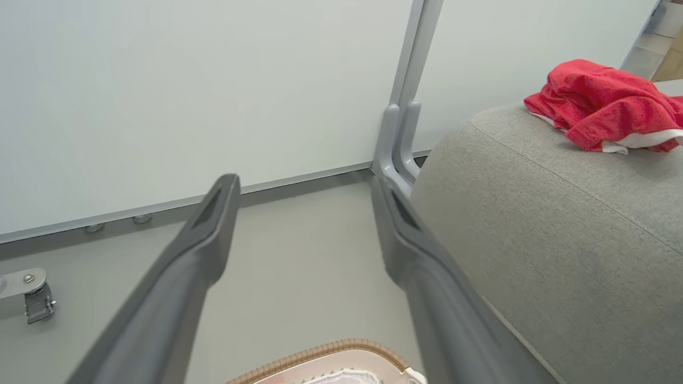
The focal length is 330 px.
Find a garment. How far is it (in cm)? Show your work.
Pixel: (598, 102)
Endpoints: (611, 151), (633, 75)
Span in pixels = √((633 - 611)² + (151 - 75)²) = 79 px
Actual span ≈ 10.1 cm
Distance from the camera = focal length × actual span / span in pixels = 330 × 10.1 / 79 = 42.2 cm
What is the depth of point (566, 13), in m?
0.842
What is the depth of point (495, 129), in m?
0.485
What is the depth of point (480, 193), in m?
0.468
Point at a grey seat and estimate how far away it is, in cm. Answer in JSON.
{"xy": [583, 233], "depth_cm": 36.4}
